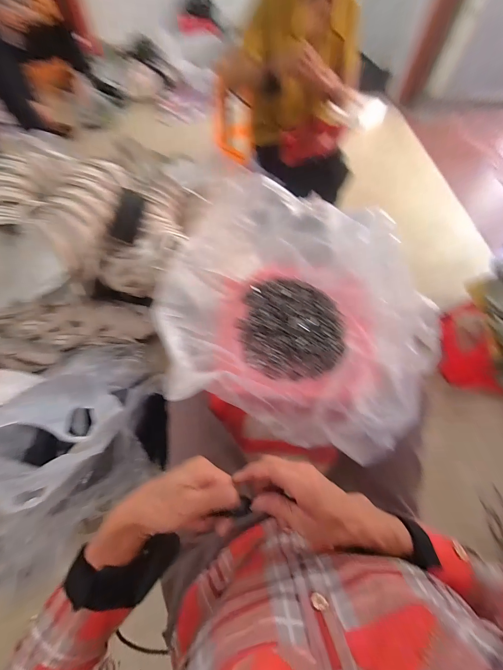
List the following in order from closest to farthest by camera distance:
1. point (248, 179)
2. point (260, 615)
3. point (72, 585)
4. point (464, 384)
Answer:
point (260, 615) → point (72, 585) → point (248, 179) → point (464, 384)

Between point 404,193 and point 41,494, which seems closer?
point 41,494

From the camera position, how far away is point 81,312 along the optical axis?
779mm

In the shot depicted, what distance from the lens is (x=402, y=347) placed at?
0.423 meters

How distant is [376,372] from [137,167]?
823mm

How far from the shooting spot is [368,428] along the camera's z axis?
1.226ft

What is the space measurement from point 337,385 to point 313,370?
0.048m

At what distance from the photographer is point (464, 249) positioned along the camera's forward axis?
1.530m

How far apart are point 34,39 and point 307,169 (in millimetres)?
2146

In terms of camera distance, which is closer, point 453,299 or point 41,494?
point 41,494

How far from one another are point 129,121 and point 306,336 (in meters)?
2.417

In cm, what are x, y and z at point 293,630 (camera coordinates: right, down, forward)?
(3.1, 22.1, 19.7)

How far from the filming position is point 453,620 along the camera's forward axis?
184mm

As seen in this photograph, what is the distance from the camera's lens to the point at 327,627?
7.78 inches

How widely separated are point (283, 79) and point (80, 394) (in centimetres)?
119.0

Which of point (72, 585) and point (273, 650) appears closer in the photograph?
point (273, 650)

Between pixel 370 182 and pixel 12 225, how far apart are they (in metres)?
2.037

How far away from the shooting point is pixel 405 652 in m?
0.173

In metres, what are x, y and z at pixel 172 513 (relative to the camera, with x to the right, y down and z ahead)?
(-0.073, 0.167, 0.246)

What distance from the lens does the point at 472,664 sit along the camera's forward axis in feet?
0.531

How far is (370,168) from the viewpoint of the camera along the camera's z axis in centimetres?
181.3

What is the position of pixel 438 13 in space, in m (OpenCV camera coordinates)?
(1.192, -2.048, 1.676)

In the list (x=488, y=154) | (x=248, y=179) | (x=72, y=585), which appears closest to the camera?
(x=72, y=585)
